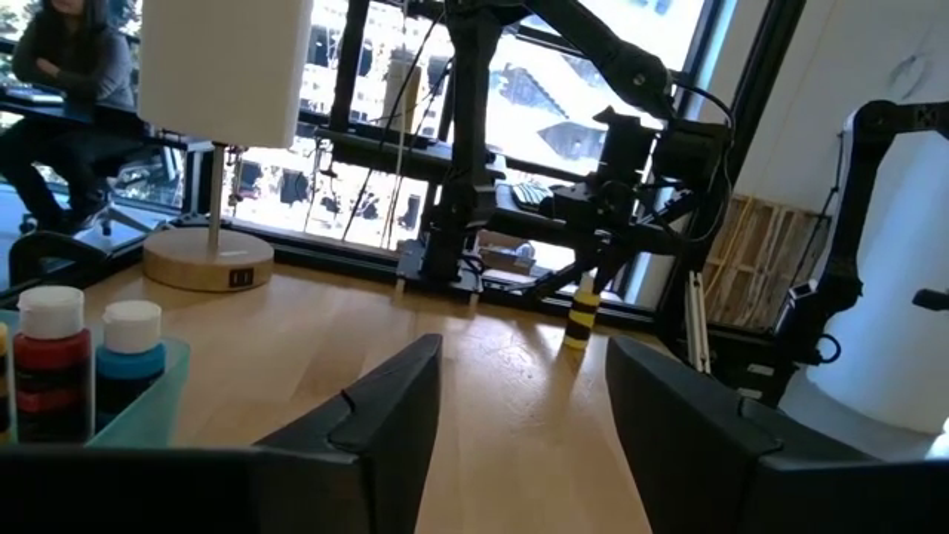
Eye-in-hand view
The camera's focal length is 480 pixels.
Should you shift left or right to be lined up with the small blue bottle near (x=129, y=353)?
That's left.
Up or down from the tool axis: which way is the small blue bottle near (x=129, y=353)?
Shift down.
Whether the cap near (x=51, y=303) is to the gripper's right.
no
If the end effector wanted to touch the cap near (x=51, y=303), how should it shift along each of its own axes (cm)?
It's 24.6 cm to the left, 5.0 cm down and 14.2 cm forward in the gripper's frame.
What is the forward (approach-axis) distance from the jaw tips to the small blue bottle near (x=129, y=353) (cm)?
14.0 cm along the approach axis.
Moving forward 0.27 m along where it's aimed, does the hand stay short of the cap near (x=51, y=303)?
no
